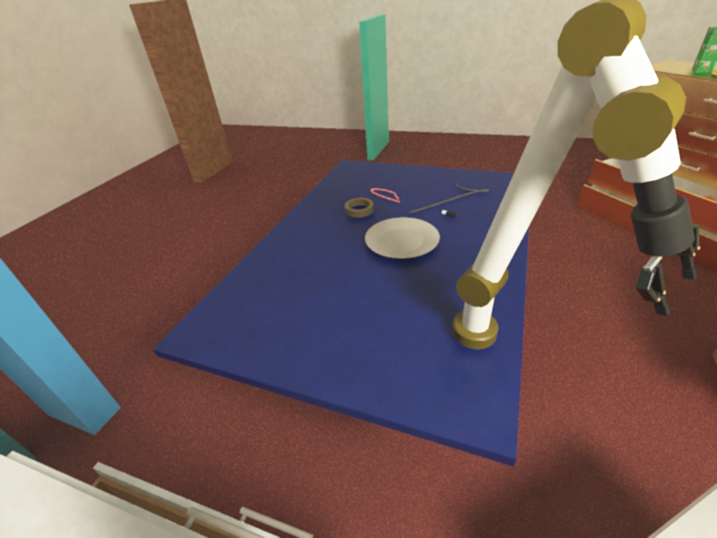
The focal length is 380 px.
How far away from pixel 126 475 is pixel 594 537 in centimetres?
120.3

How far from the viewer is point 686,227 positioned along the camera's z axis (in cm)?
48.2

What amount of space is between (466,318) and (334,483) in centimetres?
77.0

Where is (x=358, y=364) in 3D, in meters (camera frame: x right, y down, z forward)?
(-0.001, 0.211, 0.840)

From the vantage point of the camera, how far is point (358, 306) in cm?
98.7

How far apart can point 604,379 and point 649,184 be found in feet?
4.13

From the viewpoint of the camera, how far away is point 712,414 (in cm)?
131.4

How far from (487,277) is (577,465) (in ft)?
2.94

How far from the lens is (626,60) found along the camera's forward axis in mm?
431

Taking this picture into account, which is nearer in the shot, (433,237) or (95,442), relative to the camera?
(433,237)

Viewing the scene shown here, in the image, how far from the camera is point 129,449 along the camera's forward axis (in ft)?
4.51

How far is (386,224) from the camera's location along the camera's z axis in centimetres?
127.1

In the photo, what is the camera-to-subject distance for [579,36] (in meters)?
0.45

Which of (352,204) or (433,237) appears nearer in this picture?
(433,237)

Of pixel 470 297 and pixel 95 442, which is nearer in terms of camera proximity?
pixel 470 297

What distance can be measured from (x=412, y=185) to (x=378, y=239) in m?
0.42

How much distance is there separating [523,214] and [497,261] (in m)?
0.11

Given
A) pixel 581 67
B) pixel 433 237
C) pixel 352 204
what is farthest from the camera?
pixel 352 204

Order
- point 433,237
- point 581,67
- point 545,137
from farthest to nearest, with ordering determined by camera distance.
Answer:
point 433,237 → point 545,137 → point 581,67

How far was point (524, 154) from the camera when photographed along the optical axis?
0.58 m

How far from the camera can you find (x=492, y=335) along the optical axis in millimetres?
833

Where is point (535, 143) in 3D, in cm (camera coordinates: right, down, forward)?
(25.9, -18.3, 55.6)

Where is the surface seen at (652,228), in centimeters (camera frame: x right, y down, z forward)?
(37.8, -5.2, 48.9)
